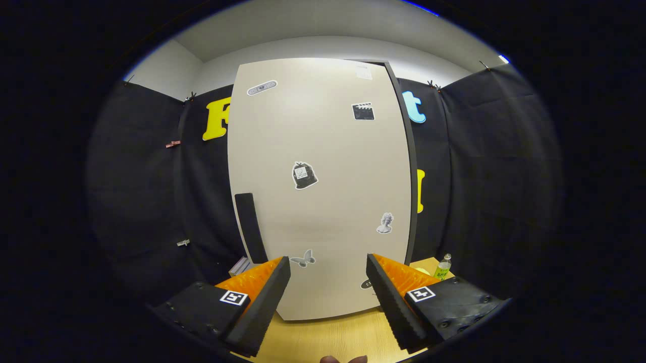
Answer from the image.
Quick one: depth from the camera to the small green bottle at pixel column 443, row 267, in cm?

49.0cm

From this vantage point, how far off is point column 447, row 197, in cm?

92.4cm

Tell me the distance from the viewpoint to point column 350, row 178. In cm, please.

30.7cm

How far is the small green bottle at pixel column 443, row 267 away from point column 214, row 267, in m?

1.250m

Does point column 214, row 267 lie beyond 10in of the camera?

Yes

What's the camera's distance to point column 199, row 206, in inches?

29.2in

